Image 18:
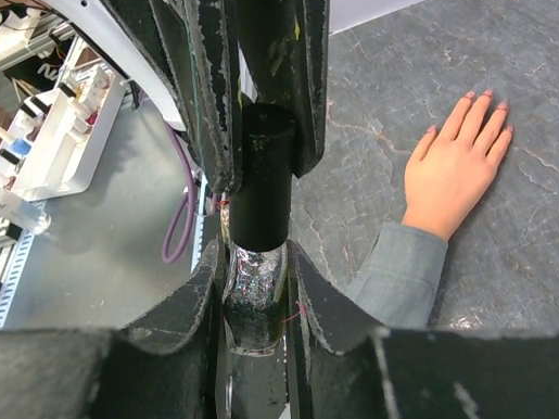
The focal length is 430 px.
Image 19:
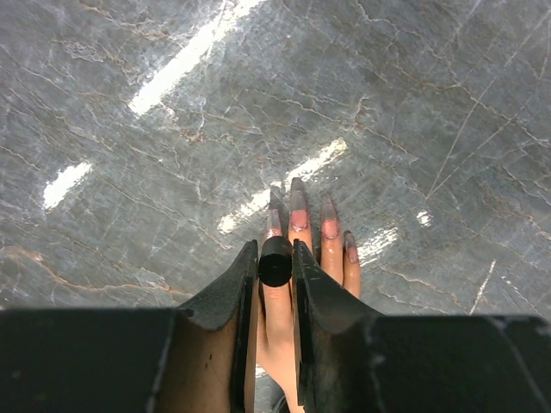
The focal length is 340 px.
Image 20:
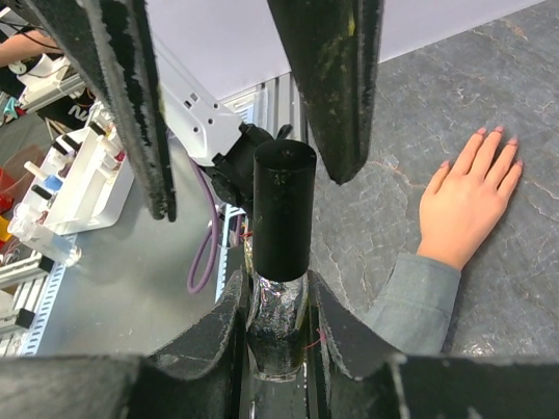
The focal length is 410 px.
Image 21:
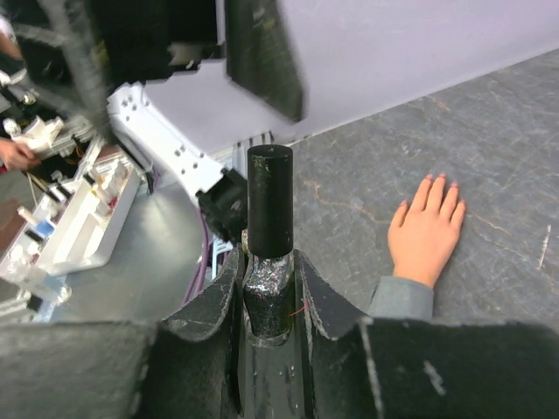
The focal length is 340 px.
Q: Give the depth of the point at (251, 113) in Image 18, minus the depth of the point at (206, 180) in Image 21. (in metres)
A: -0.362
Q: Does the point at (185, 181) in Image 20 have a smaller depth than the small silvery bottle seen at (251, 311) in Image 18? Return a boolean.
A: False
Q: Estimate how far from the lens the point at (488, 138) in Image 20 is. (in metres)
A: 0.468
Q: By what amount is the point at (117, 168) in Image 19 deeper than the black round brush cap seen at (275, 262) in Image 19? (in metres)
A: 0.062
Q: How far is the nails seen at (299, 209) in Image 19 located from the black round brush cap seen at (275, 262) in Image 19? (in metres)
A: 0.063
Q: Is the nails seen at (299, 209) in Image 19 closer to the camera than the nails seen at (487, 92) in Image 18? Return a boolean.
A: True
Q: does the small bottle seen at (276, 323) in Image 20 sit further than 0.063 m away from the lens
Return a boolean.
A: True
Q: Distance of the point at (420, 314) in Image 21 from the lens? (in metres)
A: 0.362
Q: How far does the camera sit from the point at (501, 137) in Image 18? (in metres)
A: 0.450
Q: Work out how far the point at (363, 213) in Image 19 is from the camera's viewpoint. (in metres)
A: 0.218
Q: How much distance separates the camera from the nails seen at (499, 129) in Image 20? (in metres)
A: 0.477
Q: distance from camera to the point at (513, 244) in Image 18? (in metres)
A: 0.405
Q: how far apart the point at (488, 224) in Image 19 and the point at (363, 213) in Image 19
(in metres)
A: 0.083
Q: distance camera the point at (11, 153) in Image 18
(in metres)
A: 0.789
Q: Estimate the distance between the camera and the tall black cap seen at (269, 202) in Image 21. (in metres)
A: 0.108
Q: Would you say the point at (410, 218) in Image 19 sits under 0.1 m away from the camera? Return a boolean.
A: False
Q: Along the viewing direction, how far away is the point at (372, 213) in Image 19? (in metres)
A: 0.217
